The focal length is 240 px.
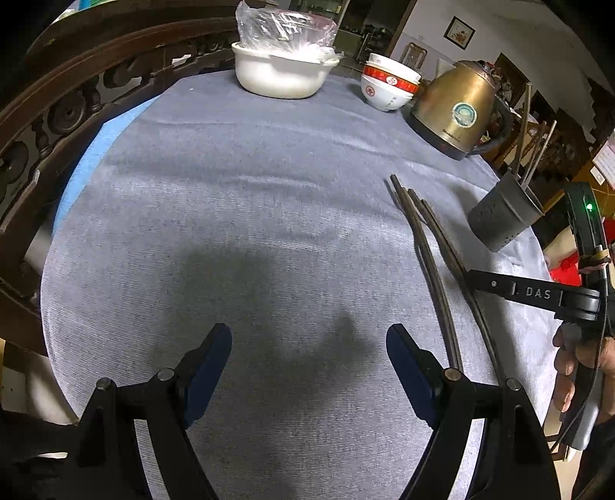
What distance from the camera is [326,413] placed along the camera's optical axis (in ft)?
0.410

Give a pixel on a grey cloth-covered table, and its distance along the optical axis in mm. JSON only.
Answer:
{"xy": [231, 192], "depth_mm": 187}

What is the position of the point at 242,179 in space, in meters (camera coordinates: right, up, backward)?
(-0.058, 0.077, -0.198)

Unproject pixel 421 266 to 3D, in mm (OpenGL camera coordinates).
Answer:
(107, -3, -204)

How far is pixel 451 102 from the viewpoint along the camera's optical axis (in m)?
0.300

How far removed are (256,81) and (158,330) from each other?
1.183 ft

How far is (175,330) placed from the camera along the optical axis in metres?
0.126

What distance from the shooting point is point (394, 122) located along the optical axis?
383 mm

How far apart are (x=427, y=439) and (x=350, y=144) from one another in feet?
1.086

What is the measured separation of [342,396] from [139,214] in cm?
20.4

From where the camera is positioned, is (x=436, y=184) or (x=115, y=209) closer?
(x=115, y=209)

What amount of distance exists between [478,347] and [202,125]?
39.1cm

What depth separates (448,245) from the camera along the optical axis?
0.743 ft

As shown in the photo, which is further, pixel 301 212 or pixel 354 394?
pixel 301 212

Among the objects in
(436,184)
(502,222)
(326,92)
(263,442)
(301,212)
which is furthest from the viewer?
(326,92)

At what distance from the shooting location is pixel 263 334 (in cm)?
14.1

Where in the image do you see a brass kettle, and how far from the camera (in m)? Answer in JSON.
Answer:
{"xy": [457, 108], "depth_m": 0.298}

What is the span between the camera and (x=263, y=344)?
0.452 feet

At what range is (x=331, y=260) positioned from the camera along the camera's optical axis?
180 mm
